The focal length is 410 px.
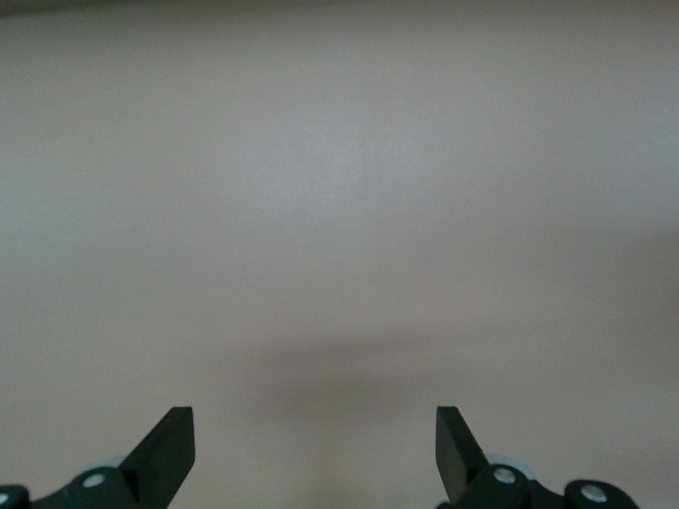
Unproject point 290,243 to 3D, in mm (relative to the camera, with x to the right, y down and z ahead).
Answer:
(-79, -24, 617)

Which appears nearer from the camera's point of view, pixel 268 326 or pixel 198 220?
pixel 198 220

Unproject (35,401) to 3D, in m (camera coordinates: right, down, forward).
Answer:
(-0.480, 0.223, 0.637)

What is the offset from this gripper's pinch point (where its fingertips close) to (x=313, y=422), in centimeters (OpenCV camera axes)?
(-5.5, 30.2, 75.0)

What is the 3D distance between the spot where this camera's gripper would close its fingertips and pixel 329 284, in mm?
456

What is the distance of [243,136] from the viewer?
1.998 feet

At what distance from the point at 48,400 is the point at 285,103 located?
0.588 m

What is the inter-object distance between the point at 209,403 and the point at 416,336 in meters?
0.370

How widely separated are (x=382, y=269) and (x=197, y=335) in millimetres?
302

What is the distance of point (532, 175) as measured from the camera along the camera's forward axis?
1.993ft

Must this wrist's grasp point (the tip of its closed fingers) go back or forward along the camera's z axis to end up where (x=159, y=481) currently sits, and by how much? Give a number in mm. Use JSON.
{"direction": "back", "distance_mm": 35}

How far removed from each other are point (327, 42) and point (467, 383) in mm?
554

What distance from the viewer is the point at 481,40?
1.958ft

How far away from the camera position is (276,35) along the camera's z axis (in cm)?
59.8

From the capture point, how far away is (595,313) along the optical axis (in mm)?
624

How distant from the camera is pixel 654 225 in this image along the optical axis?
614 mm

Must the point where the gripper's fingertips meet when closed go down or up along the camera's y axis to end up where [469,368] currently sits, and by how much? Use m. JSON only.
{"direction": "down", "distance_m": 0.107}

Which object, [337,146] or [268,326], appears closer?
[337,146]

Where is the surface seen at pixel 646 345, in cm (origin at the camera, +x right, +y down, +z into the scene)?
(46.5, 13.2, 62.3)

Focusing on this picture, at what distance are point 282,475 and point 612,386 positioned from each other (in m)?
0.682

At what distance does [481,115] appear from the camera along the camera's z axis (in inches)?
23.62

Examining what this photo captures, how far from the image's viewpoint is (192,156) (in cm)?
60.8

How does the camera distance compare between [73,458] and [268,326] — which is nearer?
[73,458]

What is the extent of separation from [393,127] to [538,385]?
17.84 inches

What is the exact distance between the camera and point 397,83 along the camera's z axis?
0.597 meters
